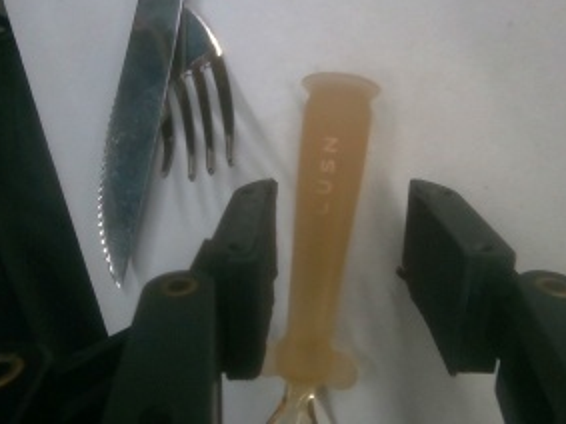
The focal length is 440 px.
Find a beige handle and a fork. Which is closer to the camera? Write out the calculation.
Beige handle: at (337, 113), depth ≈ 11.3 cm
Fork: at (199, 59), depth ≈ 13.4 cm
Comparison: 11.3 < 13.4
Closer to the camera: beige handle
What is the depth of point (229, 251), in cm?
7.3
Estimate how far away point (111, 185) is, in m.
0.130
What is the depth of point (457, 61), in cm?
12.4
